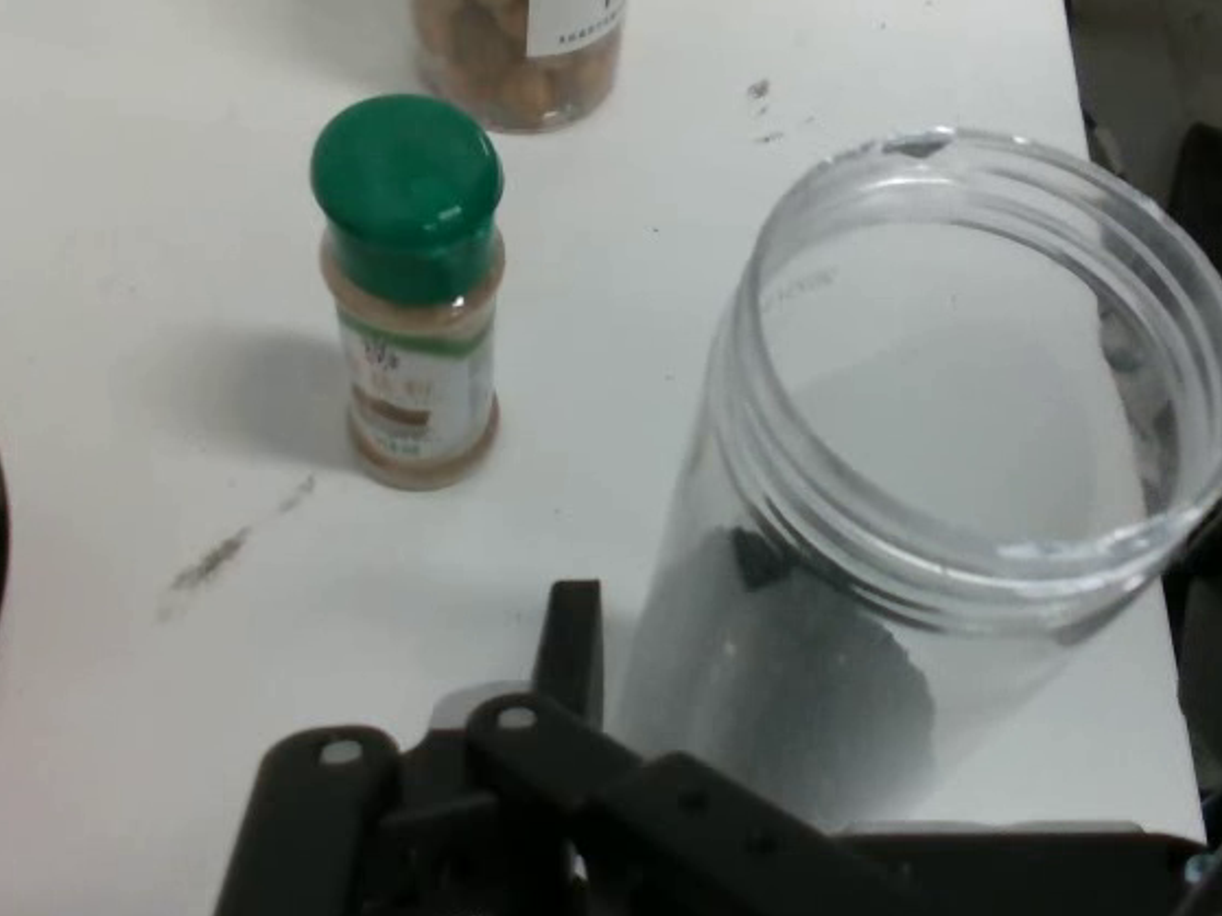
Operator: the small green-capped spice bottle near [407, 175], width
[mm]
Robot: around 34 millimetres
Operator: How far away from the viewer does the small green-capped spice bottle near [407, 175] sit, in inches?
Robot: around 9.9 inches
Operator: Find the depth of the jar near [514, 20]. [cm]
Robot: around 35.8 centimetres
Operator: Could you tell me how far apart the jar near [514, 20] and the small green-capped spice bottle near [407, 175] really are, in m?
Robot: around 0.125 metres
